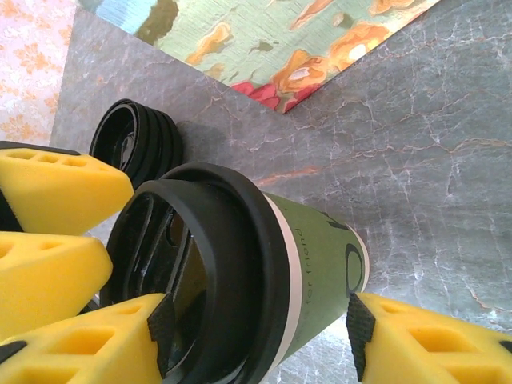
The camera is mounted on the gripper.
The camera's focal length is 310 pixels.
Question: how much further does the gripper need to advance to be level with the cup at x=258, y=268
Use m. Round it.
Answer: 0.01 metres

